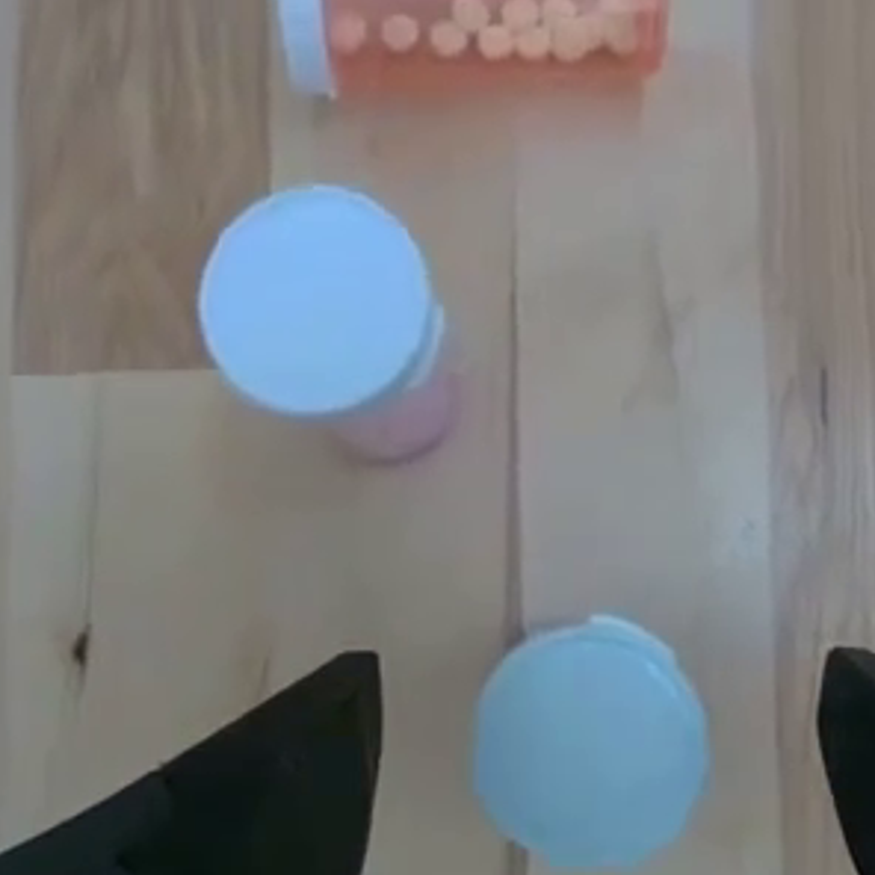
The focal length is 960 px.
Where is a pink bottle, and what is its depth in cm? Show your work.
Position in the image: (332, 317)
Opposite edges: (217, 368), (433, 296)
Apparent size = sqrt((433 - 217)^2 + (368 - 296)^2) = 228 px
Physical size ≈ 2.5 cm
Depth = focal length * physical size / apparent size = 960 * 2.5 / 228 = 10.5 cm
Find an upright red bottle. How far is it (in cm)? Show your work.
Position in the image: (586, 743)
Opposite edges: (592, 616), (592, 867)
Apparent size = 867 - 616 = 251 px
Physical size ≈ 2.7 cm
Depth = focal length * physical size / apparent size = 960 * 2.7 / 251 = 10.3 cm
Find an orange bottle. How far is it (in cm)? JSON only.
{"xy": [474, 33], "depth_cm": 16.9}
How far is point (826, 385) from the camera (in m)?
0.167
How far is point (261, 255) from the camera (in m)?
0.107
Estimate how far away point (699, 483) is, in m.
0.166
